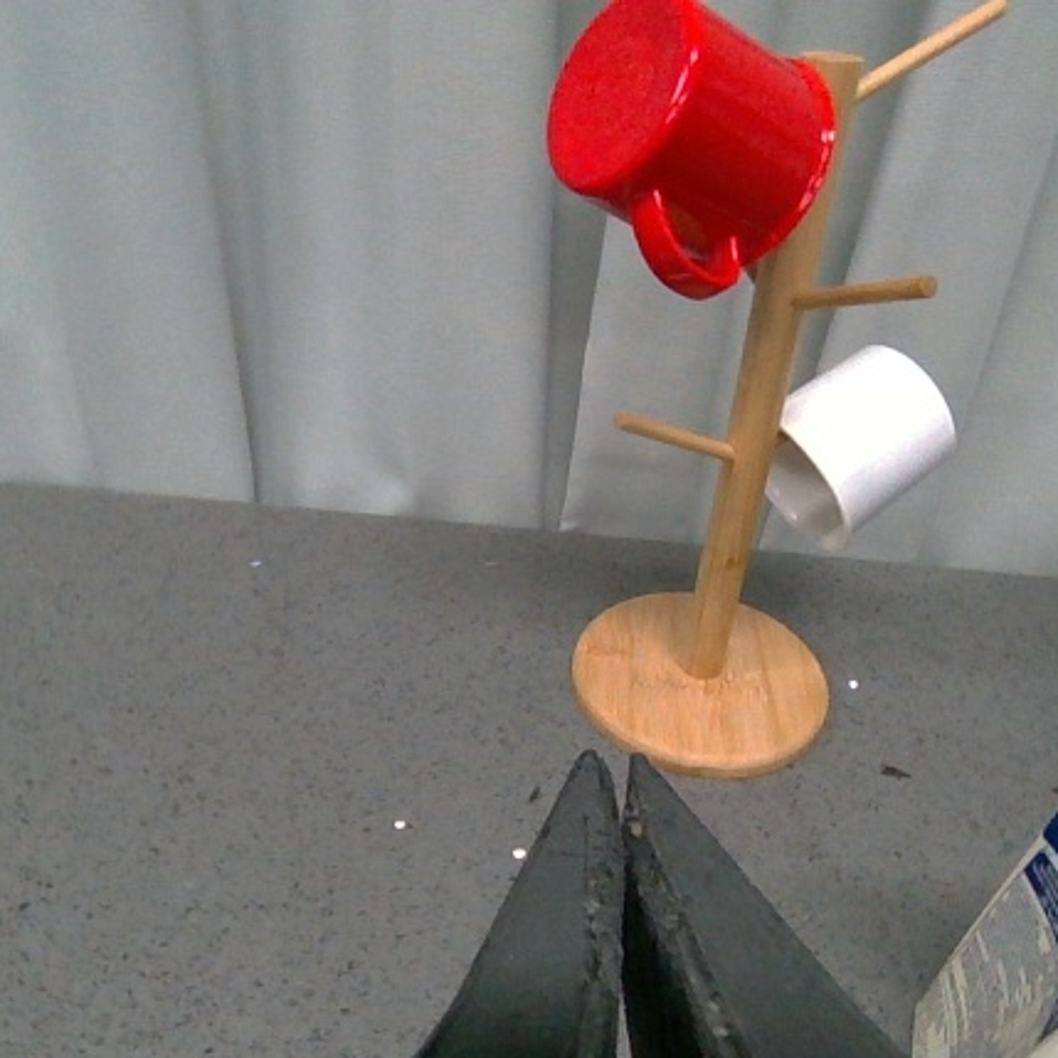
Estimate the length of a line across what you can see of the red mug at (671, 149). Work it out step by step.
True span ≈ 6.9 cm
Edge pixels: (615, 215), (761, 44)
Apparent span = √((761 − 615)² + (215 − 44)²) = 225 px
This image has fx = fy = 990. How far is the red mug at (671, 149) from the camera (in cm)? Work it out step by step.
Depth = focal length × true span ÷ apparent span = 990 × 6.9 ÷ 225 = 30.4 cm
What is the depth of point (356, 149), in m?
0.509
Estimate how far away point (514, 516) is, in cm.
62.7
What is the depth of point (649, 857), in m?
0.081
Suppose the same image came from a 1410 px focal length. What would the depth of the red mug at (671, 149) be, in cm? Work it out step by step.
Depth = focal length × true span ÷ apparent span = 1410 × 6.9 ÷ 225 = 43.2 cm
